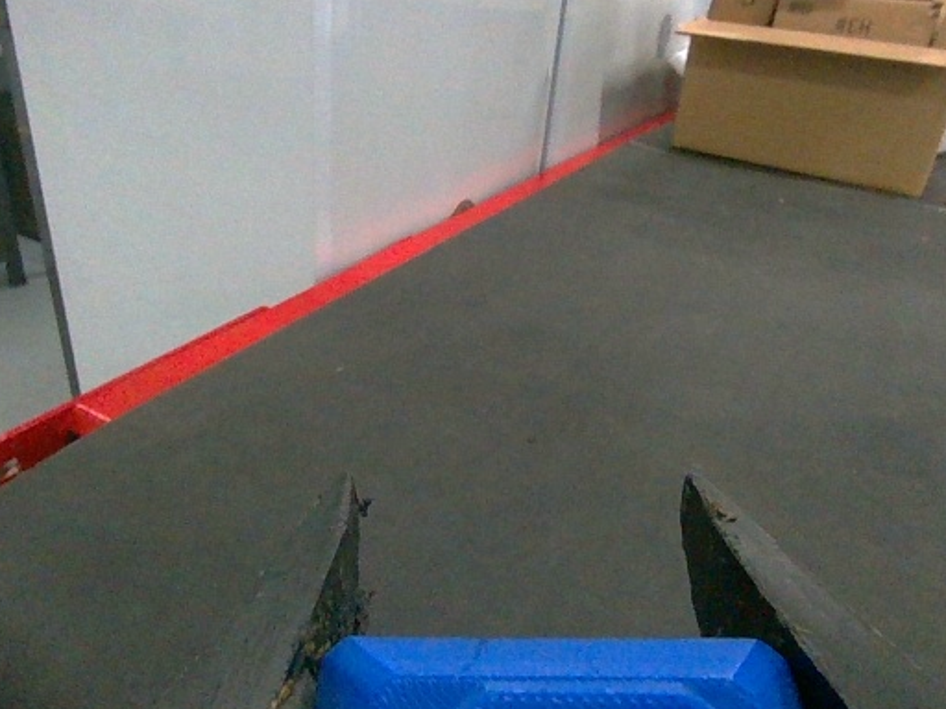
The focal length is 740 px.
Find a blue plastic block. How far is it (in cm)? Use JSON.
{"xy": [396, 698], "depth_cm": 6.5}
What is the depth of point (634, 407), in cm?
64.6
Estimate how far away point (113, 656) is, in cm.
39.8
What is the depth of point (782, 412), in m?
0.656
